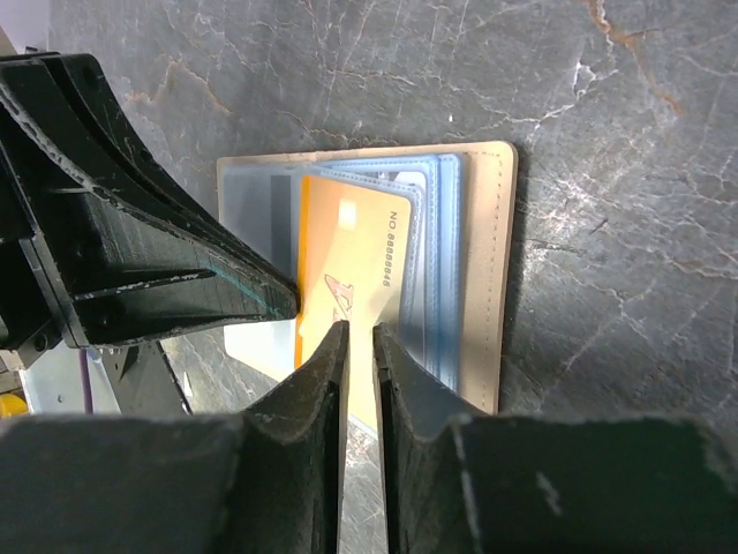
<question>Which vertical edge of the frame is the closest one to the tan cover at (492, 161), right or left?
Options: left | right</question>
<answer>right</answer>
<question>Bucketing x into two bins where bin 0 is the right half, which does the part of the tan cover at (492, 161) fall in, column 0 or column 1?
Options: column 1 | column 0</question>
<answer>column 0</answer>
